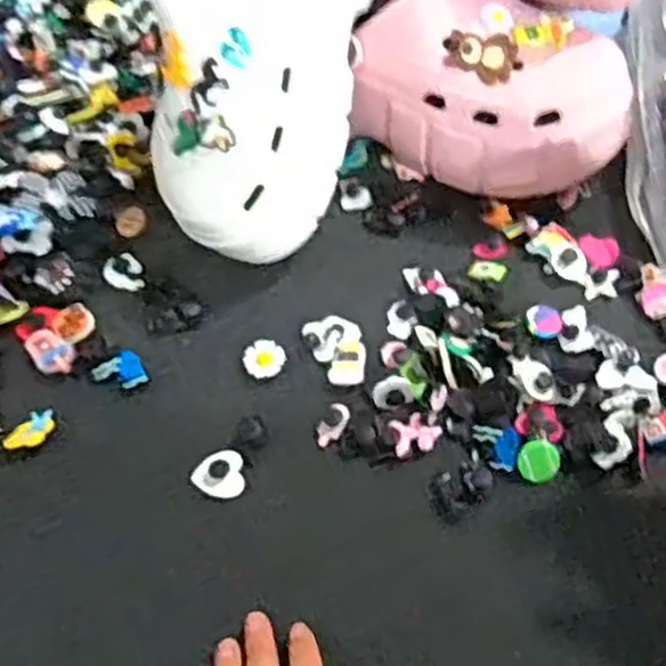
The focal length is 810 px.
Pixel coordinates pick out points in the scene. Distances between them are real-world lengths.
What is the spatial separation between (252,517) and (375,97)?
0.287 metres

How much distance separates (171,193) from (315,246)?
10.1 cm

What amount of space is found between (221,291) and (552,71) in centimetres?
25.5

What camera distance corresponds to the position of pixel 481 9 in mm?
517

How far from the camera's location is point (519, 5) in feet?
1.712

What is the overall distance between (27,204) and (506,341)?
32.9 cm

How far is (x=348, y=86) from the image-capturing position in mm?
538

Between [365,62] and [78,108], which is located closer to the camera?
[365,62]

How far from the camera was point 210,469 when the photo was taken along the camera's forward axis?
0.464 m

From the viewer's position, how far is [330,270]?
54.8 cm

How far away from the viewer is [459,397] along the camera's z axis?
471mm

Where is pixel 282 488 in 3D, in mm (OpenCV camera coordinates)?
(-28, 88, 462)

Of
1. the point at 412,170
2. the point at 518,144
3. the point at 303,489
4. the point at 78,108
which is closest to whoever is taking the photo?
the point at 303,489

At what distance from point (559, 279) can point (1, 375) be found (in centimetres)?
34.9

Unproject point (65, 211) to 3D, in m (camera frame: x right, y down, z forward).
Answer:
(-0.174, -0.080, 0.577)

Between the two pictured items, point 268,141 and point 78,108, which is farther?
point 78,108

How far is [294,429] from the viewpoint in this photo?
478mm

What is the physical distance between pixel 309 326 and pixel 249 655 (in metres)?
0.201

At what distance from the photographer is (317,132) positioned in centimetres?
51.9

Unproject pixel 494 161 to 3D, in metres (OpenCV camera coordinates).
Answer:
(0.105, -0.111, 0.520)

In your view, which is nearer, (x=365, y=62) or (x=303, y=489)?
(x=303, y=489)

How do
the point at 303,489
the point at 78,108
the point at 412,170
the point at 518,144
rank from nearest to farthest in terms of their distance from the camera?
the point at 303,489, the point at 518,144, the point at 412,170, the point at 78,108

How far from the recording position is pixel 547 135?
503 millimetres
